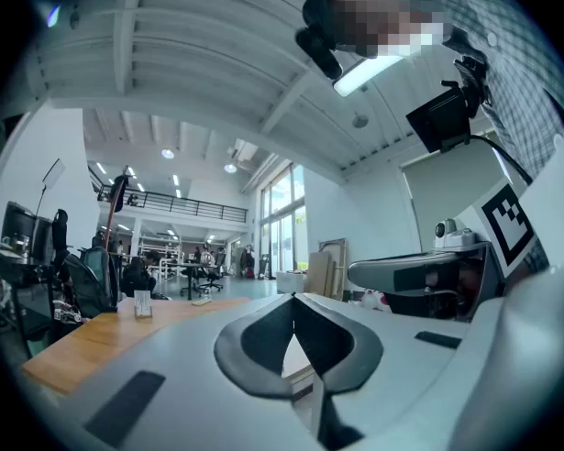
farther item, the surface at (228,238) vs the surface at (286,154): the surface at (228,238)
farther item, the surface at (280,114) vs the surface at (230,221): the surface at (230,221)
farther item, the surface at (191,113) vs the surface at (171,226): the surface at (171,226)
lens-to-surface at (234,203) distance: 656 cm
